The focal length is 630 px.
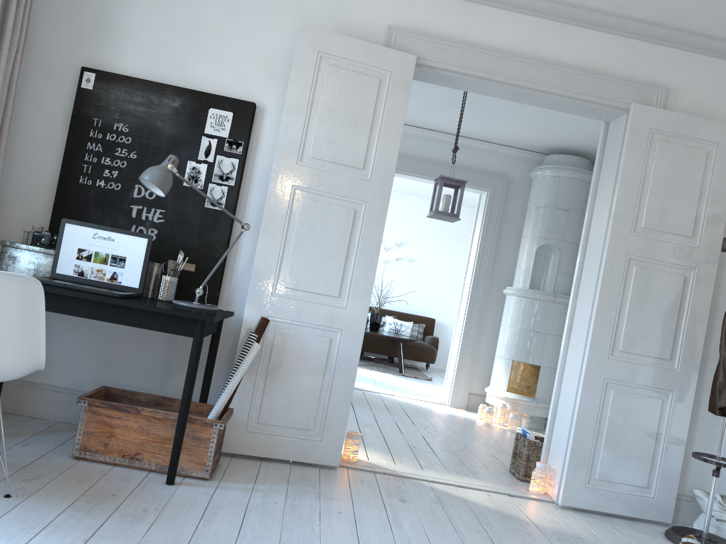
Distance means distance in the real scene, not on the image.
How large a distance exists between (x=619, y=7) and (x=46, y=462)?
3722 millimetres

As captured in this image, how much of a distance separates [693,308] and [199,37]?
3.19 meters

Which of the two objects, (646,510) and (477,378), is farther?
(477,378)

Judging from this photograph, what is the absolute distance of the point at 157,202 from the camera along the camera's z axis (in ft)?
11.2

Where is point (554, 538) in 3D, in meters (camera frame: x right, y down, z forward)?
(0.92, 1.23, 3.02)

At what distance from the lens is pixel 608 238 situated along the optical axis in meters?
3.58

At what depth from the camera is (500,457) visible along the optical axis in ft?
15.1

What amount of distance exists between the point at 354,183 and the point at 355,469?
160 cm

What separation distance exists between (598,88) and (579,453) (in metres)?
2.10

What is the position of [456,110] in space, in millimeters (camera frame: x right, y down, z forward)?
(865, -1592, 5789)

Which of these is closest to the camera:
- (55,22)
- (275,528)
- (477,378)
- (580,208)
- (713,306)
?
(275,528)

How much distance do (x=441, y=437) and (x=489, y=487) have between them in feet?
4.13

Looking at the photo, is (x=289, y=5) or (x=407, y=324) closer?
(x=289, y=5)

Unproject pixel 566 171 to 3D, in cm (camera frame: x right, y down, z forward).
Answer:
(199, -110, 616)

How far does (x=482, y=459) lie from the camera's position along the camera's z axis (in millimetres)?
4422

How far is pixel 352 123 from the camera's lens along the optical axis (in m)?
3.44

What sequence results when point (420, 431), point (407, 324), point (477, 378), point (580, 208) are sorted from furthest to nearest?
1. point (407, 324)
2. point (477, 378)
3. point (580, 208)
4. point (420, 431)

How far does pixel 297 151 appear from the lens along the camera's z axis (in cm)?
337

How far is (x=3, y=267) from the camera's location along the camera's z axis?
3.06 meters

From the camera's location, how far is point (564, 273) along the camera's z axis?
6173 mm

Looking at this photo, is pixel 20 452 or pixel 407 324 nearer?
pixel 20 452

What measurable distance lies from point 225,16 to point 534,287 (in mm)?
4029

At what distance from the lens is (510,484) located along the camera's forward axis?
12.6ft
